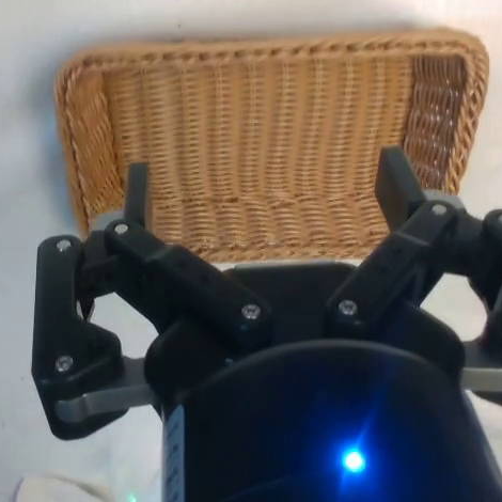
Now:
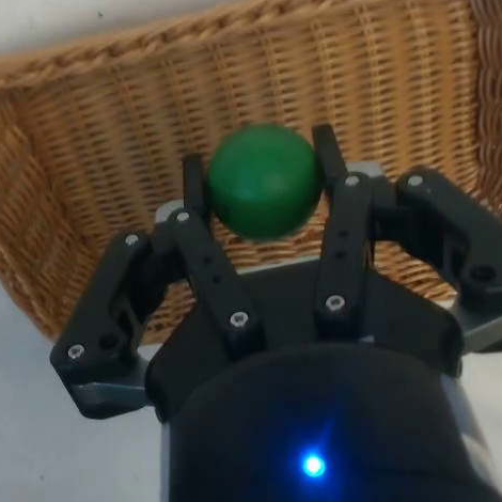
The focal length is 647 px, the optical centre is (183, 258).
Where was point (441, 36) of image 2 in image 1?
[392, 83]
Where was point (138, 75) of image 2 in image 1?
[195, 71]
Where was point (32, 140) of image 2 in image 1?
[108, 103]
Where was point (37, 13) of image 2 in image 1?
[137, 16]
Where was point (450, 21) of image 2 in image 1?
[399, 74]
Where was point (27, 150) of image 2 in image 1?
[103, 109]
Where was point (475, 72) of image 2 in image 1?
[408, 110]
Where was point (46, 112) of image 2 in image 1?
[124, 85]
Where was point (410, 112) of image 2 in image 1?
[363, 129]
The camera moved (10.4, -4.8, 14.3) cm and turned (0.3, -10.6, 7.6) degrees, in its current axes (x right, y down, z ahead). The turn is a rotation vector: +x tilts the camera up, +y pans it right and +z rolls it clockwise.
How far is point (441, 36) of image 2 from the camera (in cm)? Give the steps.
Match in image 1: (392, 83)
Lens distortion: small
Corrected for the turn = (392, 83) rotated by (-0.3, 10.6, -7.6) degrees = (506, 37)
Shift in x = 506 − 441 = 65 px
Pixels from centre = 506 − 183 = 323 px
Depth = (focal length × move right − pixels from centre × move ahead) ÷ shift = (647 × 10.4 − 323 × 14.3) ÷ 65 = (6728.8 − 4618.9) ÷ 65 = 2109.9 ÷ 65 = 32.5 cm
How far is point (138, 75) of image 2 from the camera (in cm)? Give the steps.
Match in image 1: (195, 71)
Lens distortion: small
Corrected for the turn = (195, 71) rotated by (-0.3, 10.6, -7.6) degrees = (291, 64)
Shift in x = 291 − 138 = 153 px
Pixels from centre = 291 − 183 = 108 px
Depth = (focal length × move right − pixels from centre × move ahead) ÷ shift = (647 × 10.4 − 108 × 14.3) ÷ 153 = (6728.8 − 1544.4) ÷ 153 = 5184.4 ÷ 153 = 33.9 cm
